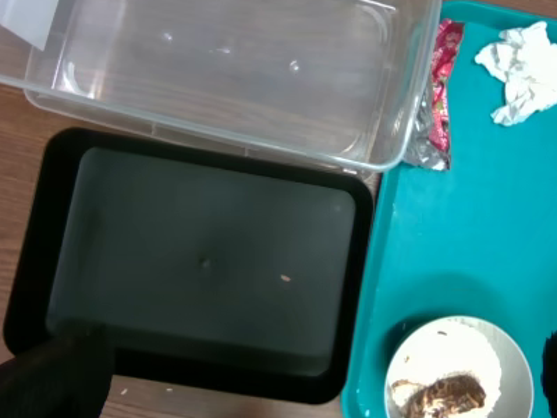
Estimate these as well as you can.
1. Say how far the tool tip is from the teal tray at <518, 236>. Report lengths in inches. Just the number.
14.5
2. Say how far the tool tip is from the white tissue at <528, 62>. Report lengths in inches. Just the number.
15.1
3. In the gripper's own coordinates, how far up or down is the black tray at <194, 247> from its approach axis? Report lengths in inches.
down by 5.9
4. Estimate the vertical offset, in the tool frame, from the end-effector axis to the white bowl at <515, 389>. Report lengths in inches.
down by 9.7
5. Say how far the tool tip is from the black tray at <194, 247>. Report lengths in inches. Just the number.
12.8
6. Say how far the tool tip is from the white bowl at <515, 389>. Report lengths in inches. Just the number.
13.9
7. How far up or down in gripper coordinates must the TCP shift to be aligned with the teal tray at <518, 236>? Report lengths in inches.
down by 6.0
